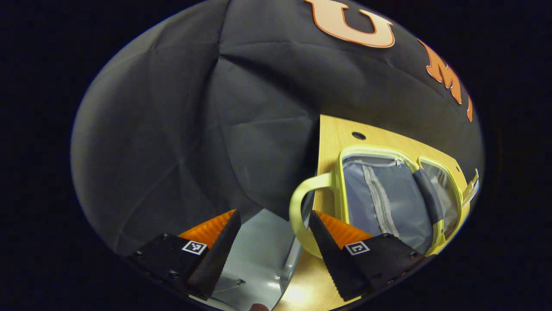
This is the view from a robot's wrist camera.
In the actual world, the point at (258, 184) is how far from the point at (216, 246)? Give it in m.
roughly 0.560 m
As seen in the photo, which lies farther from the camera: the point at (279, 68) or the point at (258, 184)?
the point at (258, 184)
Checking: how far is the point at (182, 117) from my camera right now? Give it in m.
roughly 0.365 m
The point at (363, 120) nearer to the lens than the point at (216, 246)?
no
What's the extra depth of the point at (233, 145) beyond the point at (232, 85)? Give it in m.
roughly 0.112 m
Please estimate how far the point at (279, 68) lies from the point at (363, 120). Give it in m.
roughly 0.354 m
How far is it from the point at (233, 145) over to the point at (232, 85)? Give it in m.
roughly 0.263 m
